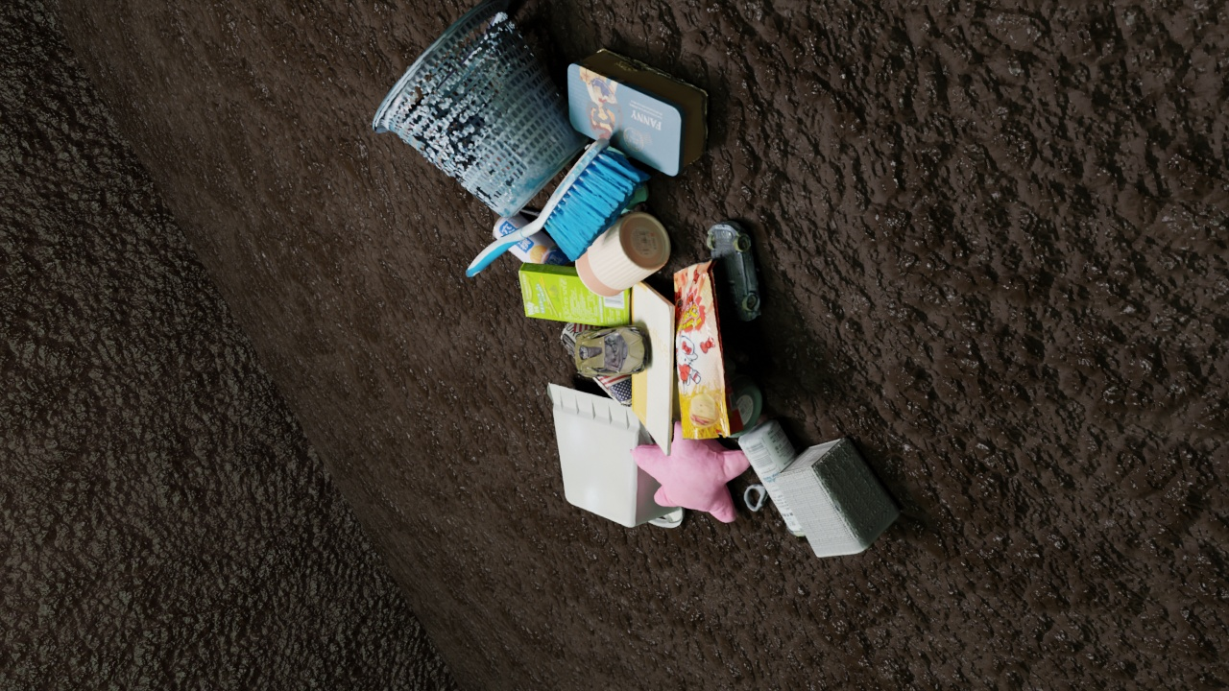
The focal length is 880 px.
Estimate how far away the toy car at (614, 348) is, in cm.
121.3
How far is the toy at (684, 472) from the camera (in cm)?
127.0
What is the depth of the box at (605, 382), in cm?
130.5
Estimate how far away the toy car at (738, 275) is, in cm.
102.7
